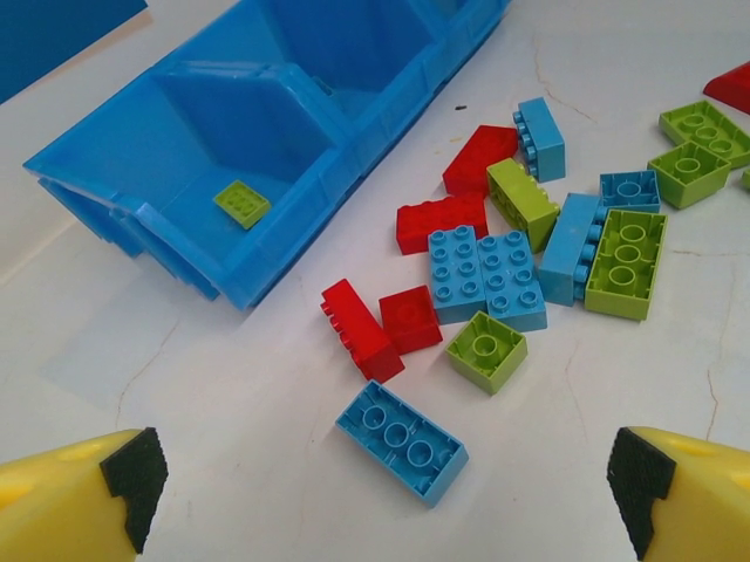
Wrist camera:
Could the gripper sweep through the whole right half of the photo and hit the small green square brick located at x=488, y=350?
Yes.
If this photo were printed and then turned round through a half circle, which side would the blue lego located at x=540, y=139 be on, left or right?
Left.
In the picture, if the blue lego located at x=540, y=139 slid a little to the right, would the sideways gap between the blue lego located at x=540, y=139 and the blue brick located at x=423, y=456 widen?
Yes.
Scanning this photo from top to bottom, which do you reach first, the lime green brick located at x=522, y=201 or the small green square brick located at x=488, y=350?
The lime green brick.
